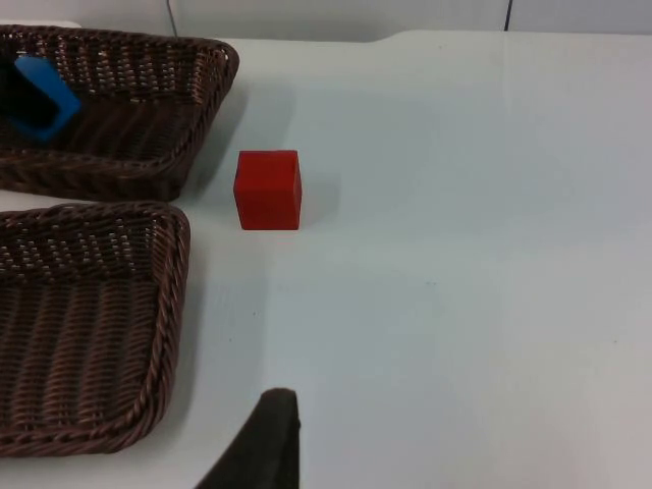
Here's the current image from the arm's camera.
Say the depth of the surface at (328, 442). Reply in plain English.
The surface at (328, 442) has a depth from the camera of 40.6 cm.
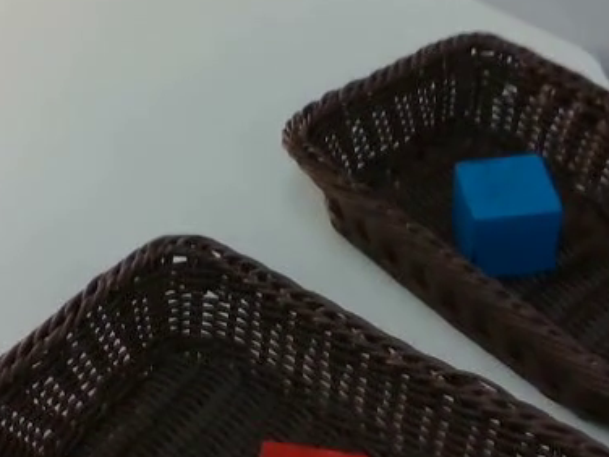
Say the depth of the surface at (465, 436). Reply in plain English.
The surface at (465, 436) has a depth from the camera of 47.7 cm.
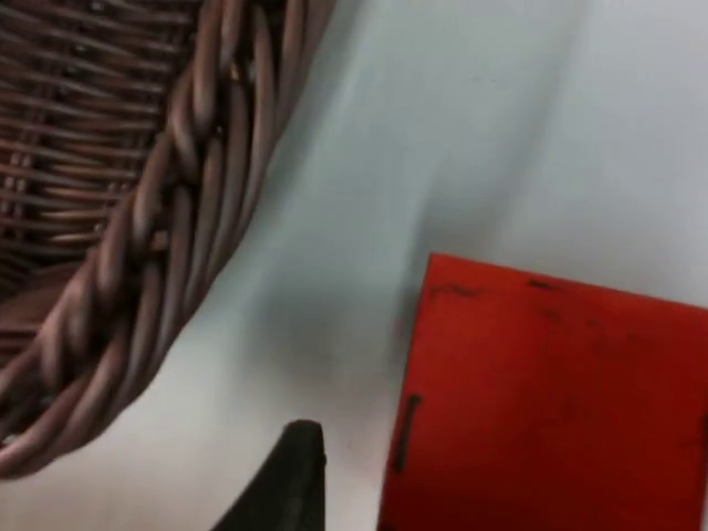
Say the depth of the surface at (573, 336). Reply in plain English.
The surface at (573, 336) has a depth from the camera of 11.1 cm.
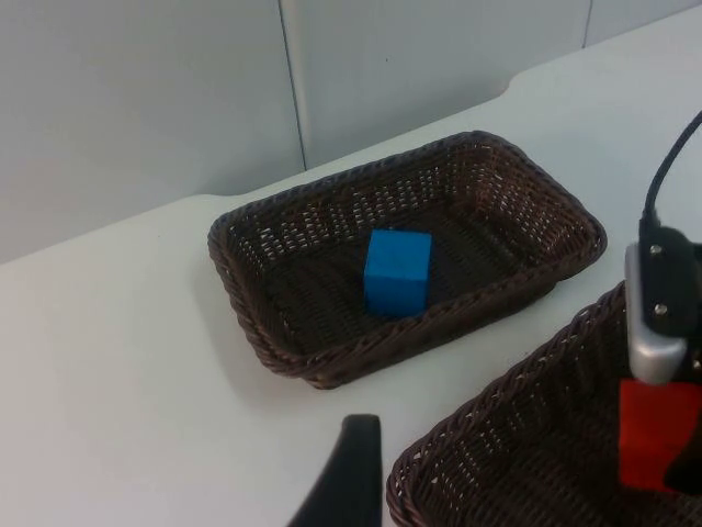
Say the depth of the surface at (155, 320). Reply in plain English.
The surface at (155, 320) has a depth from the camera of 59.1 cm.
